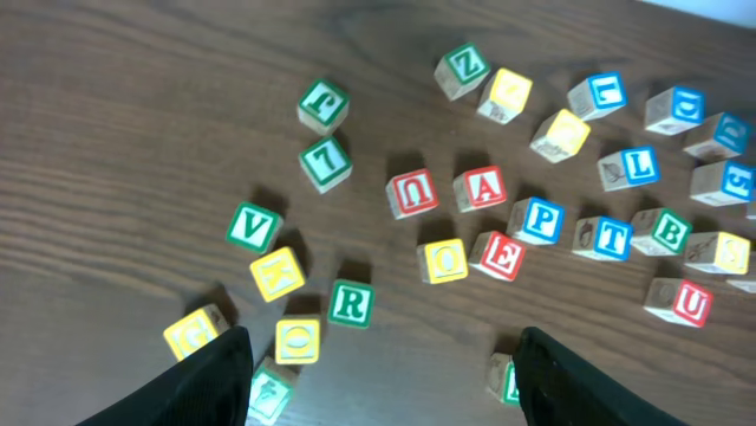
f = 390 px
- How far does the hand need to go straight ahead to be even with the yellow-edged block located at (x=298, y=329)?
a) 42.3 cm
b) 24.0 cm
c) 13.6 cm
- c) 13.6 cm
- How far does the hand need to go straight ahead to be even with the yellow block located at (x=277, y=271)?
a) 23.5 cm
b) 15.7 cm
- b) 15.7 cm
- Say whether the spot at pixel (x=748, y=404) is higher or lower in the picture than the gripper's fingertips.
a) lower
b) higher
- a) lower
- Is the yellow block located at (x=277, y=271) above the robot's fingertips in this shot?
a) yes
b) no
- a) yes
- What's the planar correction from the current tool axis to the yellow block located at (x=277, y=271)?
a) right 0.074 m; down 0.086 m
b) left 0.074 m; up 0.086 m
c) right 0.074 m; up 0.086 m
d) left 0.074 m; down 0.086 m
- d) left 0.074 m; down 0.086 m
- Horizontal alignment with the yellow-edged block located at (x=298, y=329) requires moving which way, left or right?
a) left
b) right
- a) left
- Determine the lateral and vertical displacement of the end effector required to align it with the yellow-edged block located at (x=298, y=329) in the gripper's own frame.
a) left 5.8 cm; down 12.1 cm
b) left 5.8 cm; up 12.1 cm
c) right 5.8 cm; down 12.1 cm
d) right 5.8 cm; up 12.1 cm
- a) left 5.8 cm; down 12.1 cm
